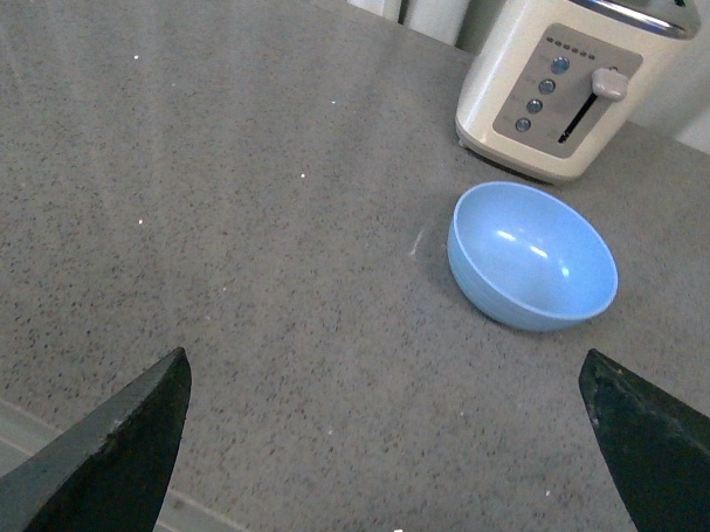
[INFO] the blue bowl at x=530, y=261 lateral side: right
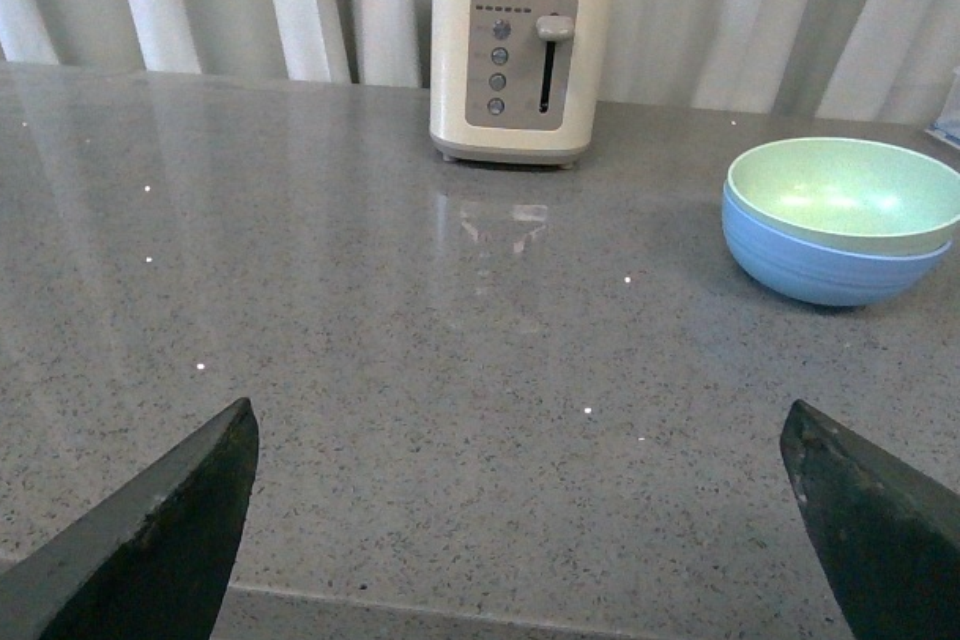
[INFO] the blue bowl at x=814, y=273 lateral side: right
